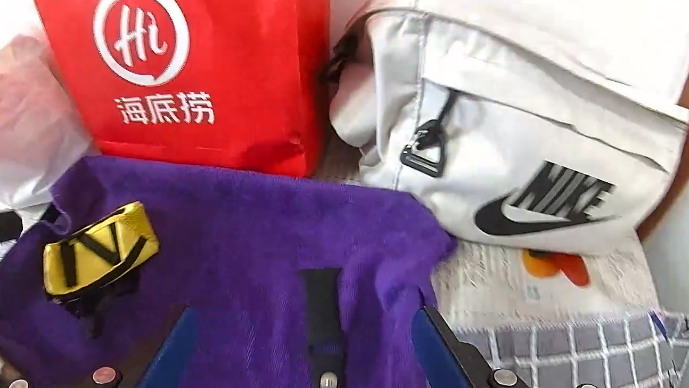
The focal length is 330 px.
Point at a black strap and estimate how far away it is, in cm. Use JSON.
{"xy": [324, 329], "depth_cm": 20.9}
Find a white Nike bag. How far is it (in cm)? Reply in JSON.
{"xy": [511, 137], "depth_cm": 18.0}
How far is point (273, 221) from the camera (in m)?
0.258
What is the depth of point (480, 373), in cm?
7.1
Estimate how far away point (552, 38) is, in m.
0.155
